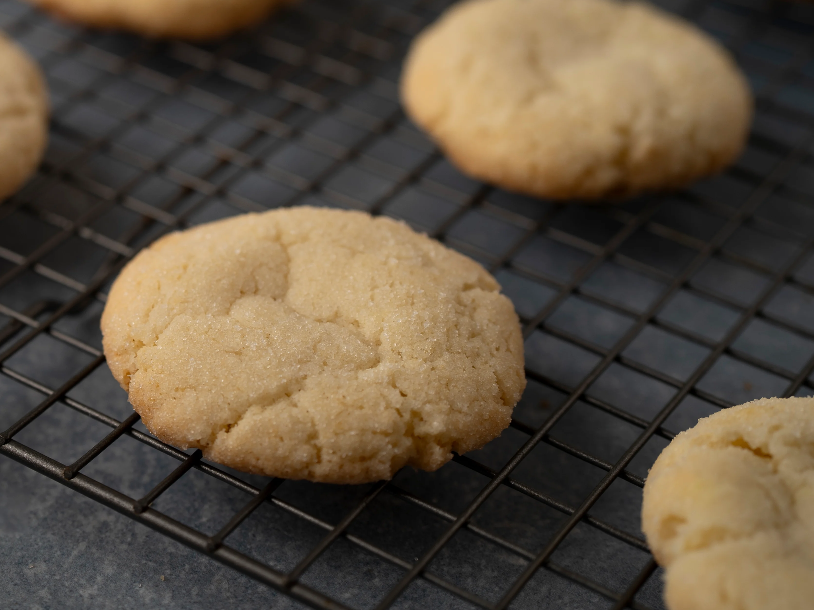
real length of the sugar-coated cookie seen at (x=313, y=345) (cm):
6.4
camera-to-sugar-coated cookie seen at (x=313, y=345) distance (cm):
30.5
